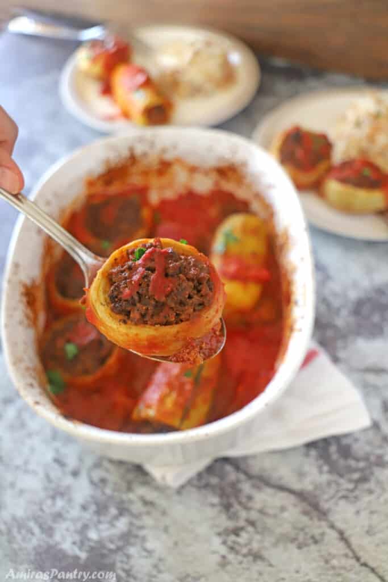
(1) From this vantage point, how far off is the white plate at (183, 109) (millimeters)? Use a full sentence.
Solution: The white plate at (183, 109) sits 835 mm from the camera.
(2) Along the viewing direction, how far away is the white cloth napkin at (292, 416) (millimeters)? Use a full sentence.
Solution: The white cloth napkin at (292, 416) has a depth from the camera of 608 mm.
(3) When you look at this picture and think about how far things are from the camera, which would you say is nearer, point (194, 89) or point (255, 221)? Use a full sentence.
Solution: Of the two, point (194, 89) and point (255, 221), the one nearest the camera is point (255, 221).
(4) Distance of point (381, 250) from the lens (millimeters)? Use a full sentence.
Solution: From where the picture was taken, point (381, 250) is about 721 mm away.
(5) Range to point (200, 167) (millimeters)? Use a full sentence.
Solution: Point (200, 167) lies at roughly 696 mm from the camera.
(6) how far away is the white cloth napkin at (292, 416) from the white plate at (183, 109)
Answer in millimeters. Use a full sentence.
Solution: In the real scene, the white plate at (183, 109) and the white cloth napkin at (292, 416) are separated by 365 mm, point to point.
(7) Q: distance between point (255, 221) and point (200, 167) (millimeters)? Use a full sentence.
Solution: The Euclidean distance from point (255, 221) to point (200, 167) measures 69 mm.
